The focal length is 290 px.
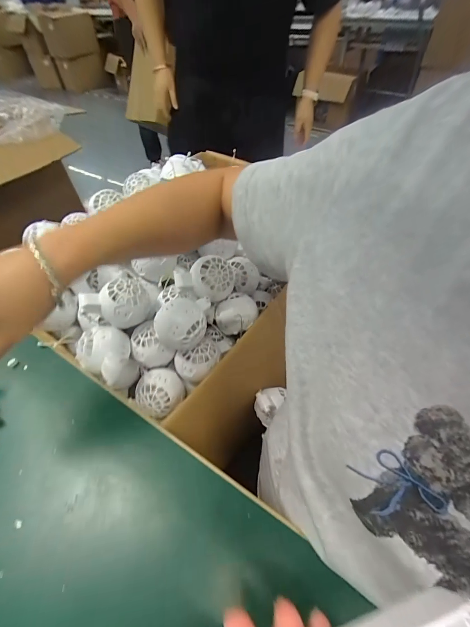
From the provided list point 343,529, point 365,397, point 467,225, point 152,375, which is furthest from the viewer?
point 152,375

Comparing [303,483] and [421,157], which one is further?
[303,483]

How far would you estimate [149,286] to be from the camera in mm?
422

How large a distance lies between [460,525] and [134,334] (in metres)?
0.348

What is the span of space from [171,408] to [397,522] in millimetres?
269

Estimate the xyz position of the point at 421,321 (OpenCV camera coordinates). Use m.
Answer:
(0.104, 0.004, 0.162)

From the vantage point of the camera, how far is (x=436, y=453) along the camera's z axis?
150mm

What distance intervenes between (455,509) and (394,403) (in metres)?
0.053

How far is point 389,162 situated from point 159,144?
242.6 cm

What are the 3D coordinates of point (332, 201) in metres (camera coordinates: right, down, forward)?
(0.068, -0.077, 0.200)

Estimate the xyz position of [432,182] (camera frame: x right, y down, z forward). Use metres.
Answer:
(0.106, -0.070, 0.155)

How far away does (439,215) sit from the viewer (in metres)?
0.151

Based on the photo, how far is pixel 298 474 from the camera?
222mm

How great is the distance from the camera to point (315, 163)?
220mm

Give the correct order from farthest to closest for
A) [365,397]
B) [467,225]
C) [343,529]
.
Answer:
[343,529] > [365,397] > [467,225]

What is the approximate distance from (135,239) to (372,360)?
21.9 cm

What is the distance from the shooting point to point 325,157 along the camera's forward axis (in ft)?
0.689

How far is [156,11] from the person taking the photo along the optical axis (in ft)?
2.165

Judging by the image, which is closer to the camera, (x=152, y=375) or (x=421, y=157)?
(x=421, y=157)

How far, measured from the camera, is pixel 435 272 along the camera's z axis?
15.4cm

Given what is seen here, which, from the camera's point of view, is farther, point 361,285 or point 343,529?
point 343,529

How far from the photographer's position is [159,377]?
0.376 metres

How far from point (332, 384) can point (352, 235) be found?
99 mm
